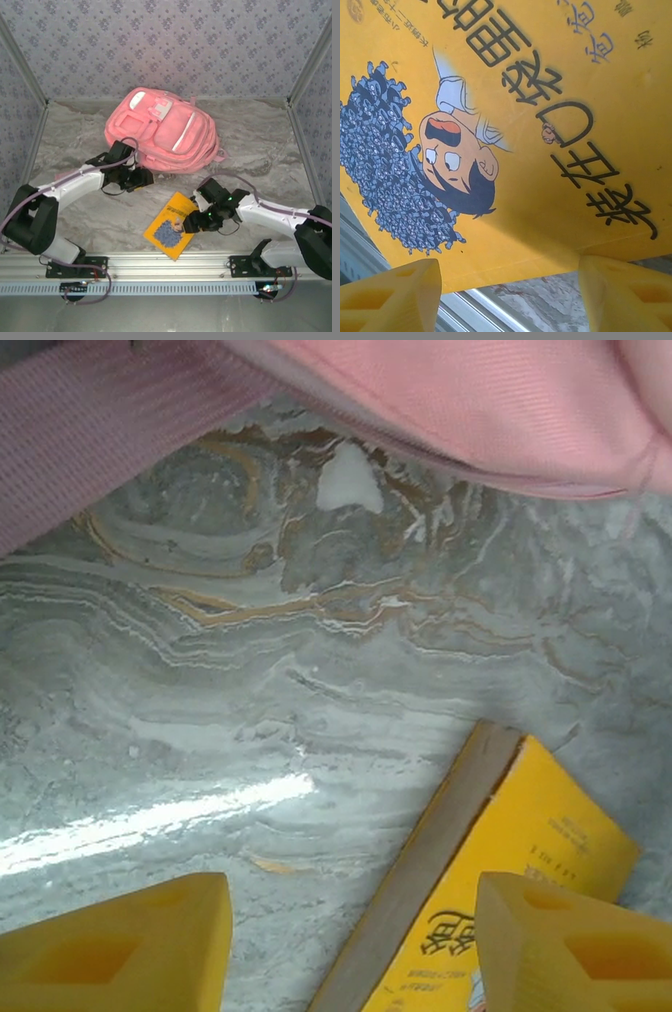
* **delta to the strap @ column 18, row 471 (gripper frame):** Left 6 centimeters, up 6 centimeters, forward 5 centimeters
